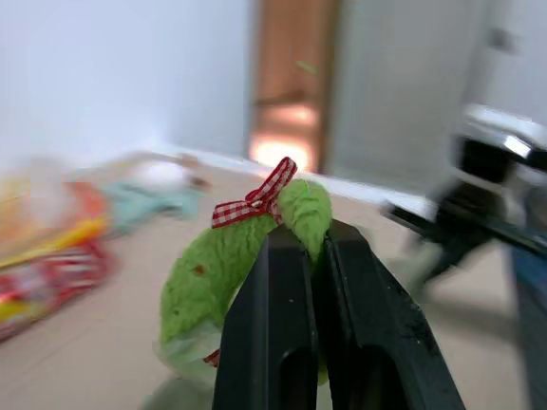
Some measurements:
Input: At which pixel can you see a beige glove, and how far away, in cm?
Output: I can't find the beige glove in this picture.
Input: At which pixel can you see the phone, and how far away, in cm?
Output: I can't spot any phone.
